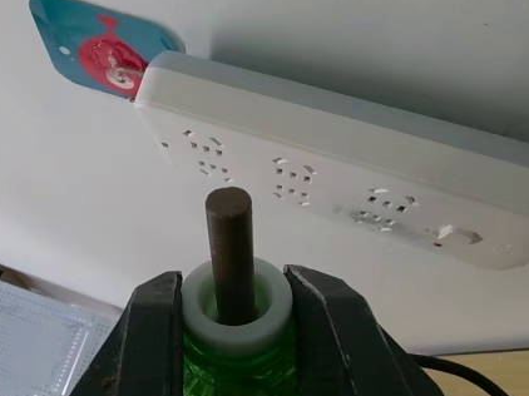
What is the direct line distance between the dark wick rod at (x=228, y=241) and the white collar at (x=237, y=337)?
1.7 cm
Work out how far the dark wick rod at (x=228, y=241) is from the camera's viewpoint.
8.1 cm
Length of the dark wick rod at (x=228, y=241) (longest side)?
2.5 cm
